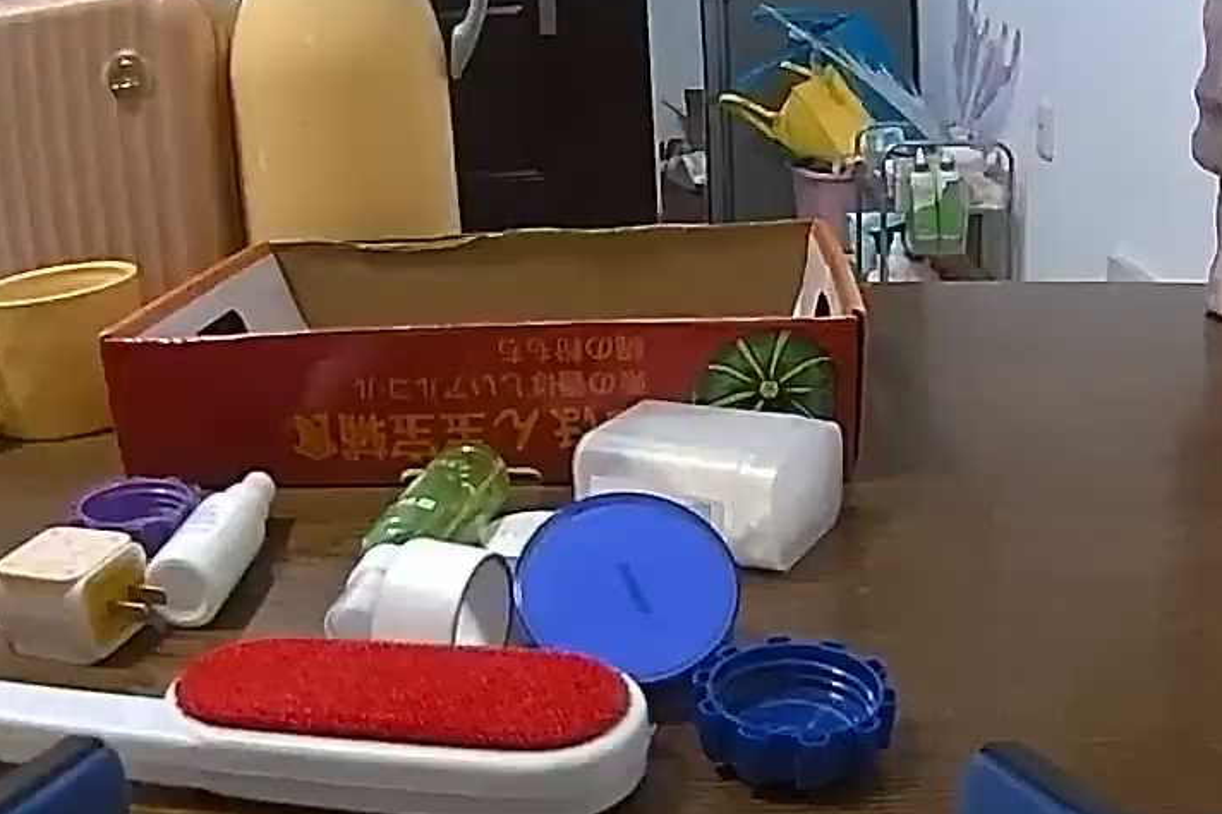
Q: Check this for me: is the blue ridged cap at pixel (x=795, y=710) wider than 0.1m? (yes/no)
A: no
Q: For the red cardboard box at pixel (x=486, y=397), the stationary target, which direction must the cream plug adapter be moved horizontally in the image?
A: right
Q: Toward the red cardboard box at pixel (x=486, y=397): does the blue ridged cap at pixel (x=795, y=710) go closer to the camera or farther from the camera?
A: farther
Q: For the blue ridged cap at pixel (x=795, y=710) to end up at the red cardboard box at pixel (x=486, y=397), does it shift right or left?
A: left
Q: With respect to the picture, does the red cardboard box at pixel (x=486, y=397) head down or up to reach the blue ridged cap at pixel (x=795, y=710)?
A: down
